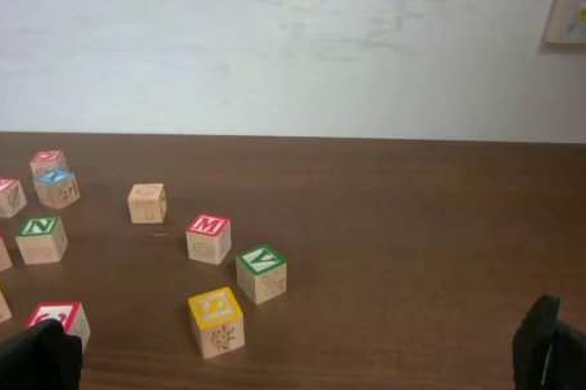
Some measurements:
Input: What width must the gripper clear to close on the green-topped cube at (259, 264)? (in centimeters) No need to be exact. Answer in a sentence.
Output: The green-topped cube at (259, 264) is approximately 4 centimeters in width.
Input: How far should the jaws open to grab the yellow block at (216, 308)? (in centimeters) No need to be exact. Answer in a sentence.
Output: The yellow block at (216, 308) is roughly 3 centimeters across.
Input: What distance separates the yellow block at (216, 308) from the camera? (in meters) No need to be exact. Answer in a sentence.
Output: The range from the camera to the yellow block at (216, 308) is 0.29 meters.
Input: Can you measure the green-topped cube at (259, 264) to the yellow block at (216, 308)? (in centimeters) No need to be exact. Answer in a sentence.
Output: The segment joining the green-topped cube at (259, 264) and the yellow block at (216, 308) has a length of 5 centimeters.
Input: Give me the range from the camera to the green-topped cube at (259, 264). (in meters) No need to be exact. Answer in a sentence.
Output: The range from the camera to the green-topped cube at (259, 264) is 0.33 meters.
